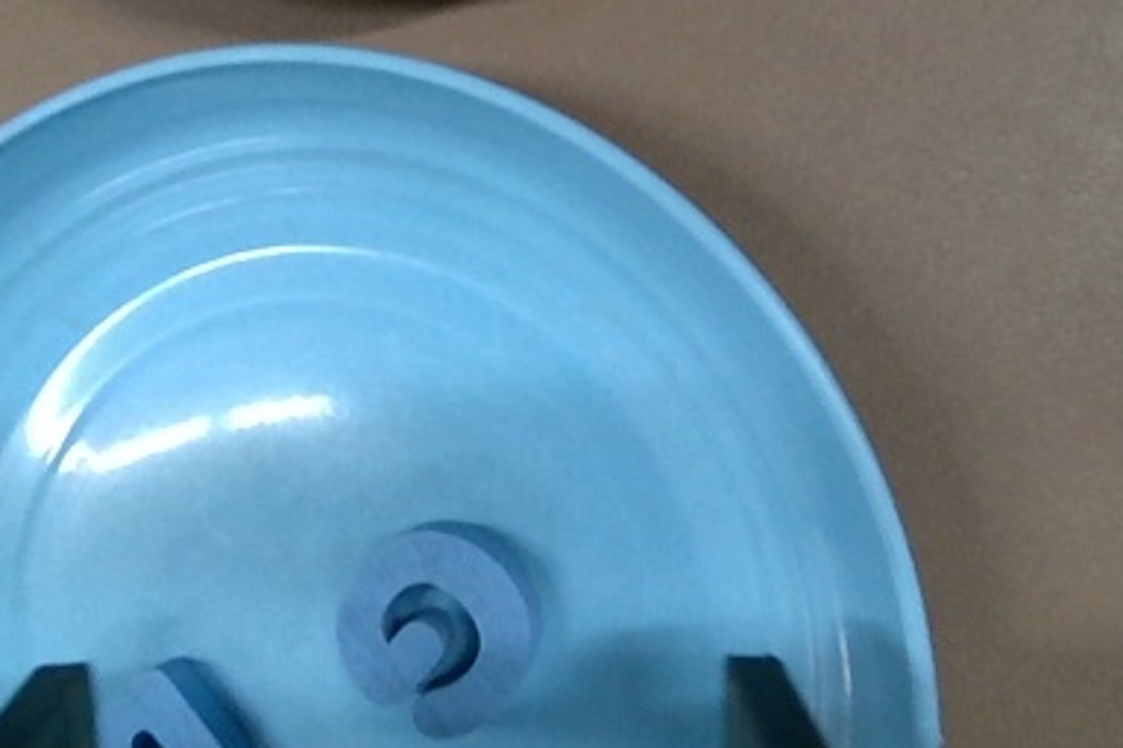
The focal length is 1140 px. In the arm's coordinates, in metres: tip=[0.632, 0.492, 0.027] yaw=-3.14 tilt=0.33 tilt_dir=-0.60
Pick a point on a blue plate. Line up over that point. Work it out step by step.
Blue plate: pixel (250, 315)
Where the gripper would land: (447, 651)
Offset right in the image ≈ -0.039 m
Offset up in the image ≈ 0.055 m
Image right, in the arm's axes = (cos(yaw), sin(yaw)) = (cos(-3.14), sin(-3.14)) = (-1.000, -0.002)
Image up, in the arm's axes = (-sin(yaw), cos(yaw)) = (0.002, -1.000)
Move = offset right · image right + offset up · image up = -0.039 · (-1.000, -0.002) + 0.055 · (0.002, -1.000) = (0.039, -0.055) m
Target = tip + move = (0.632, 0.492) + (0.039, -0.055) = (0.671, 0.437) m
Distance to move = √(0.039² + (-0.055)²) = 0.067 m
Lined up before the move (within 0.02 m)? 0.067 ≥ 0.02, so no
